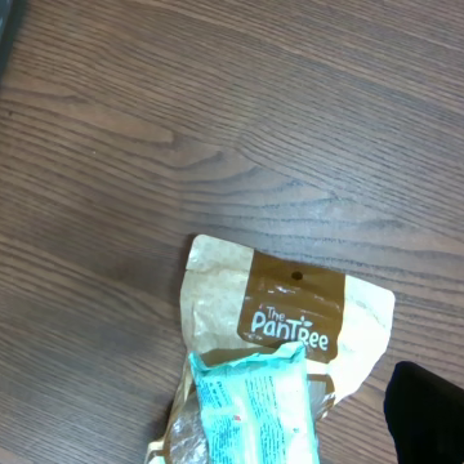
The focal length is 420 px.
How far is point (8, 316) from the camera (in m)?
0.329
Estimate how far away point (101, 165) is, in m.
0.322
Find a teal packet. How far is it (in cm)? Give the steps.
Pixel: (253, 397)
Opposite edges: (200, 414), (308, 402)
Apparent size = sqrt((308 - 200)^2 + (414 - 402)^2) = 109 px
Real size ≈ 7.4 cm
Depth = focal length * real size / apparent size = 420 * 7.4 / 109 = 28.5 cm
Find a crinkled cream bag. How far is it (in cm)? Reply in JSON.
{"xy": [262, 302], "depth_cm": 28.3}
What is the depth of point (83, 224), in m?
0.324
